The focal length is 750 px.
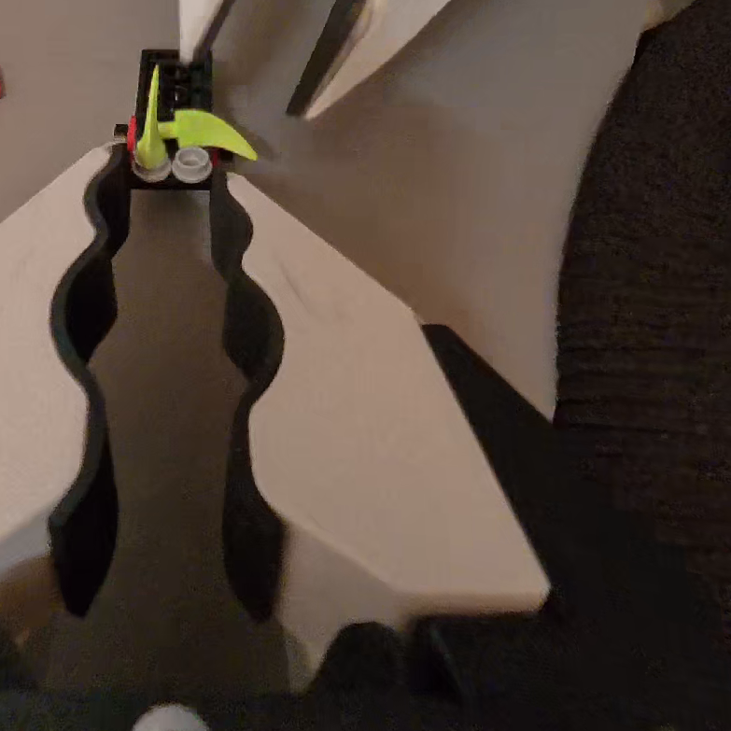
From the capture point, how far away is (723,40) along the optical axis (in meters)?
0.26

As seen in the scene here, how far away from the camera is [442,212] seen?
20.8 centimetres

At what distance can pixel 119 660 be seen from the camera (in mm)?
142

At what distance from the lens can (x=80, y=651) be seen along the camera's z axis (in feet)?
0.46

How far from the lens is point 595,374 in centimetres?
21.3

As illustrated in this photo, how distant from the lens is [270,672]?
0.522 ft

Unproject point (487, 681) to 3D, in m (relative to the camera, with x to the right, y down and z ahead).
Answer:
(0.008, 0.024, 0.067)

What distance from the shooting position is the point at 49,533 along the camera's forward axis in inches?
2.63

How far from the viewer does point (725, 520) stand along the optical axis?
195mm

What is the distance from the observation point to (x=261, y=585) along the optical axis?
3.14 inches
